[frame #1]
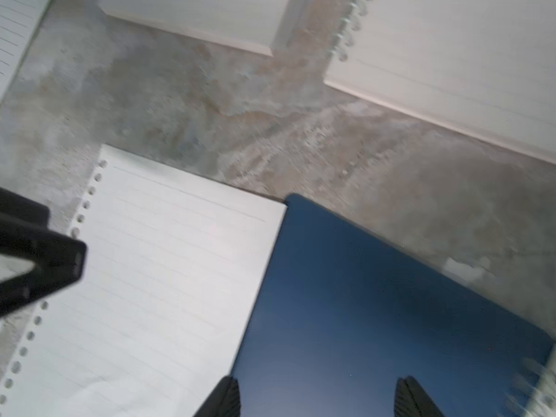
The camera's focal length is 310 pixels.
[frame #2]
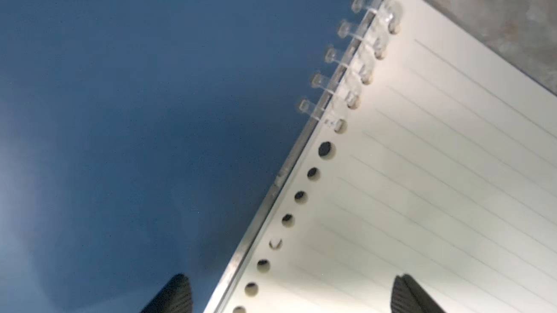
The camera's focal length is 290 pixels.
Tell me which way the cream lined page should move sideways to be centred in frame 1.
Right
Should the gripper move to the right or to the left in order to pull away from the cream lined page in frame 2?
Left
